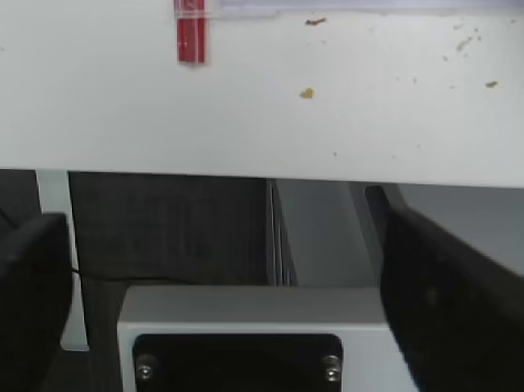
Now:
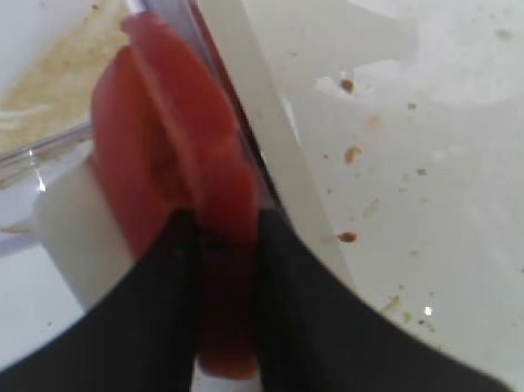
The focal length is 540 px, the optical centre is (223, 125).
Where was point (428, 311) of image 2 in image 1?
out of view
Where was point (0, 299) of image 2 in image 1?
out of view
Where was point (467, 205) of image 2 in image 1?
out of view
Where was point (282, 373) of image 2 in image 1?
on the gripper
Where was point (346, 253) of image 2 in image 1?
out of view
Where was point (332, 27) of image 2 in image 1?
out of view
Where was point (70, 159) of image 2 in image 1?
out of view
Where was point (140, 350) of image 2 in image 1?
on the gripper
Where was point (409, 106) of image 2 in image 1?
out of view
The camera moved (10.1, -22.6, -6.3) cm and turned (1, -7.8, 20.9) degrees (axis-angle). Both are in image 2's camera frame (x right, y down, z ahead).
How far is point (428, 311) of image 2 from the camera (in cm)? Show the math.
Same point in image 1: out of view, so can't triangulate
Depth ≈ 19.6 cm
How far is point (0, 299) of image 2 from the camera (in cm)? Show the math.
Same point in image 1: out of view, so can't triangulate
Depth ≈ 20.8 cm
